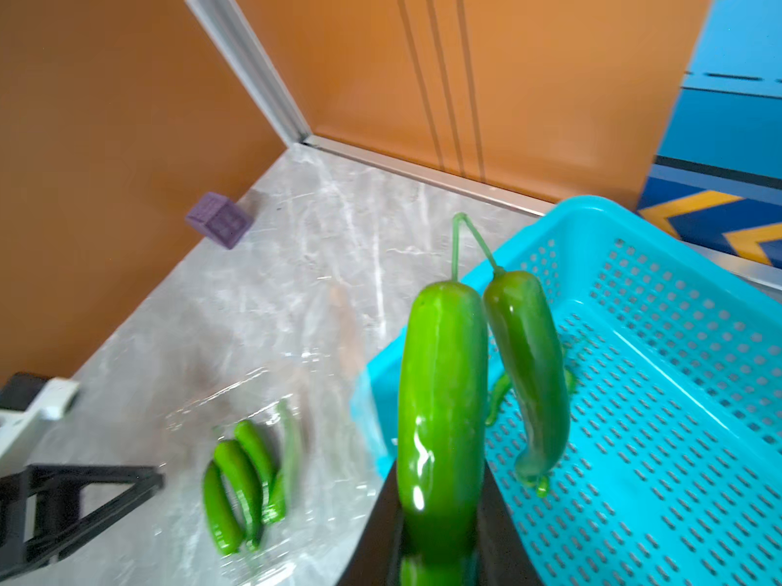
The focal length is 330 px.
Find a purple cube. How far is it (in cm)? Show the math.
Pixel: (216, 216)
Endpoints: (206, 235), (233, 202)
Span in the image = √((233 − 206)² + (235 − 202)²) = 43 px
Actual span ≈ 6.1 cm
Distance from the camera = focal length × actual span / span in the image = 330 × 6.1 / 43 = 46.8 cm
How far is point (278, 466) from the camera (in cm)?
34.3
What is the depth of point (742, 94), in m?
0.26
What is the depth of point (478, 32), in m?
0.33
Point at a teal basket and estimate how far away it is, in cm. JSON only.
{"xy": [734, 472], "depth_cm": 25.7}
